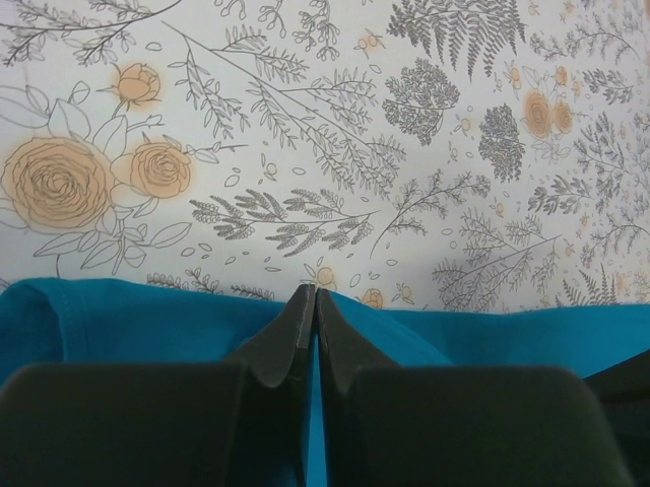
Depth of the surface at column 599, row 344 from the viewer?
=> around 39 centimeters
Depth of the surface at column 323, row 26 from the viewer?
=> around 23 centimeters
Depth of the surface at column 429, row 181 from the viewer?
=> around 27 centimeters
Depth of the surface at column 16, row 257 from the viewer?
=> around 16 centimeters
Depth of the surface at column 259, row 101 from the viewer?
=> around 21 centimeters
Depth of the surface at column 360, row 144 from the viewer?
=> around 24 centimeters
